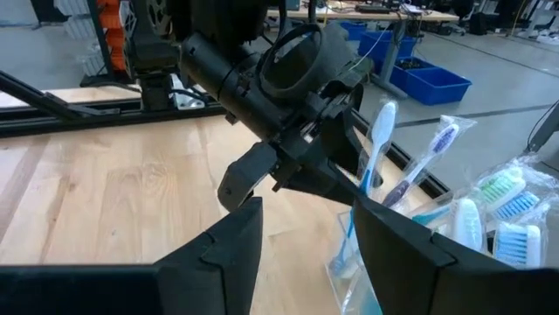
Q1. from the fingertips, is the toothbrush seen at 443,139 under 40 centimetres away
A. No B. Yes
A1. B

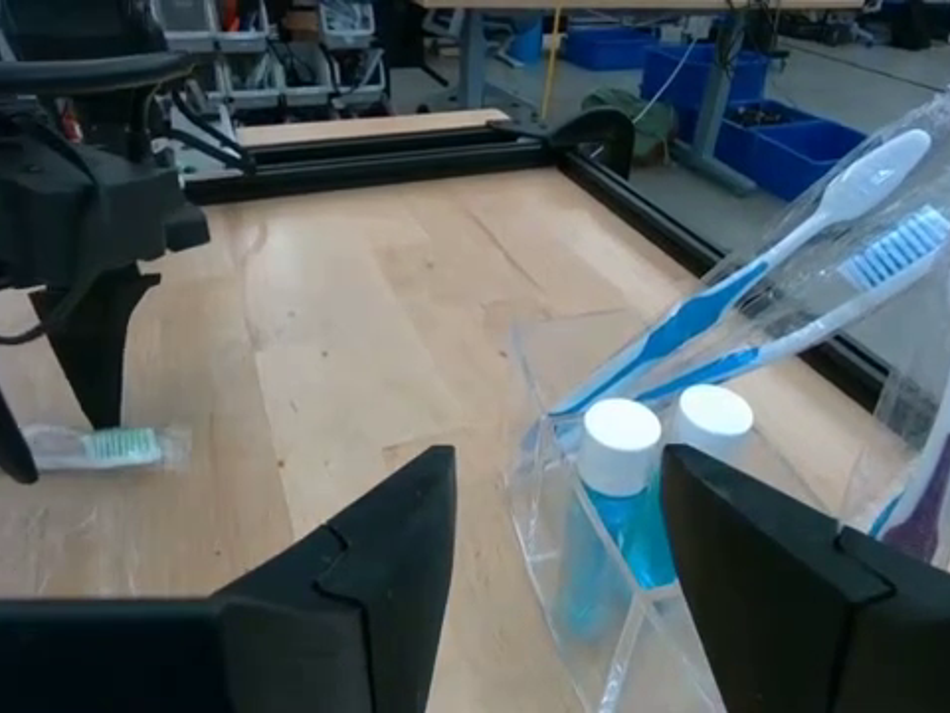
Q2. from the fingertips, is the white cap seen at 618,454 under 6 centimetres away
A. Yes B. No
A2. B

